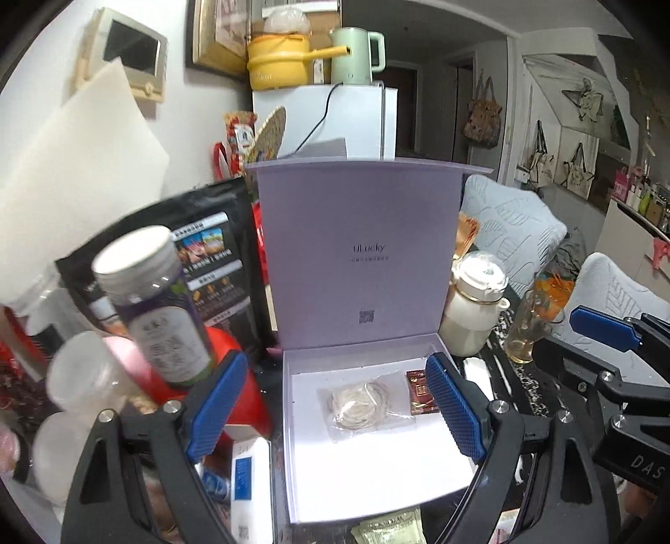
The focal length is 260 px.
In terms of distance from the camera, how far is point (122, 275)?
0.106 m

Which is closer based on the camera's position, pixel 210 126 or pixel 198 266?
pixel 198 266

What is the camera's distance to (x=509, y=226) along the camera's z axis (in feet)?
1.955

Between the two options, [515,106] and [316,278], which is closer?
[316,278]

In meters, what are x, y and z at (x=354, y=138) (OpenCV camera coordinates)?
(0.072, -0.516, 0.810)

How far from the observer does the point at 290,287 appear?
0.289m

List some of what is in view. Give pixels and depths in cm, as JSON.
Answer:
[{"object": "purple-labelled jar", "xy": [161, 309], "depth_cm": 12.9}, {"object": "lilac box", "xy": [289, 439], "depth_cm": 25.3}]

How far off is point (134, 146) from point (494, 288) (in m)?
0.564

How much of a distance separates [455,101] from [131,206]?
3.279 metres

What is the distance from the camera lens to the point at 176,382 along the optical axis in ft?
0.520

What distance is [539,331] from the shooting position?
0.305 meters

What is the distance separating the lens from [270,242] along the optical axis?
263 mm

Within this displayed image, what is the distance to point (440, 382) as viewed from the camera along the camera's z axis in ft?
0.321

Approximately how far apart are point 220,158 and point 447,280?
699 millimetres

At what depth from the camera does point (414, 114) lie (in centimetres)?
298.6

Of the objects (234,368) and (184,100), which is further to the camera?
(184,100)

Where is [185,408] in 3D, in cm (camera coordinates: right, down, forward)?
(-5.1, 4.3, 7.0)

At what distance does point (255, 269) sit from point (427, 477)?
1.082 feet
